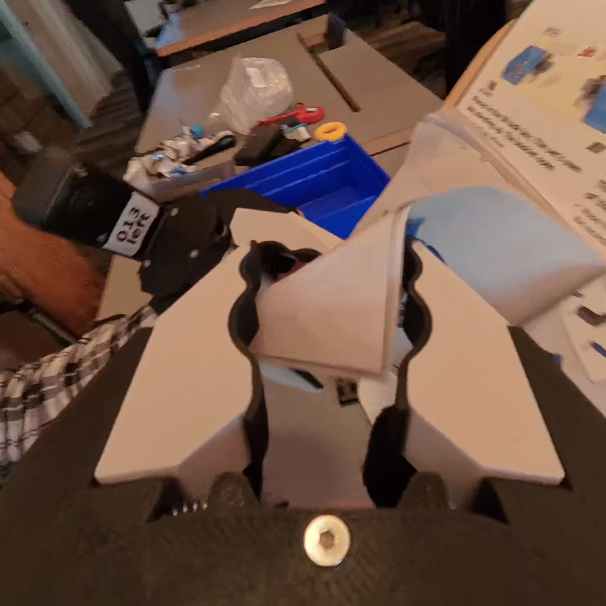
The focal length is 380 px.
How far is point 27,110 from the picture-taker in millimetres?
3631

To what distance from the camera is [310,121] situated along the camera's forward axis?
86.8 centimetres

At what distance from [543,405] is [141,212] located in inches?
9.69

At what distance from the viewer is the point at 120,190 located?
0.226m

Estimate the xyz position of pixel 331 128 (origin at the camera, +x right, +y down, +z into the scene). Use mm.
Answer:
(67, -392, 808)

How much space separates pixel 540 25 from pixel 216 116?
874 mm

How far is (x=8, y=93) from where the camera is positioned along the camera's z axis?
350.5 cm

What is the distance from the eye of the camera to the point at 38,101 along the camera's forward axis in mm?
3835

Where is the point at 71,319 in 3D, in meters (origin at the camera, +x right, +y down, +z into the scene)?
(-0.474, 0.026, 0.835)

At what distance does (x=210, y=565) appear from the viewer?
0.051m

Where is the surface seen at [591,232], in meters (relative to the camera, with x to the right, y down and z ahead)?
(0.149, -0.037, 0.180)

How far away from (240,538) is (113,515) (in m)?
0.021

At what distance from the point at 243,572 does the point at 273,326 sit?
84mm

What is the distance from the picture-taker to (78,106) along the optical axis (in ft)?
13.018

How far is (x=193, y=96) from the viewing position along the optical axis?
4.184 feet

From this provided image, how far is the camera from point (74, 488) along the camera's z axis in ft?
0.209
